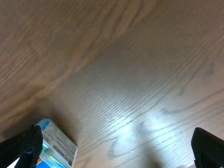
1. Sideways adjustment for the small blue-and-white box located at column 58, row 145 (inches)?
left 4.8
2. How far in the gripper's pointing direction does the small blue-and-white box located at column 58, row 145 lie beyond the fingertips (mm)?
157
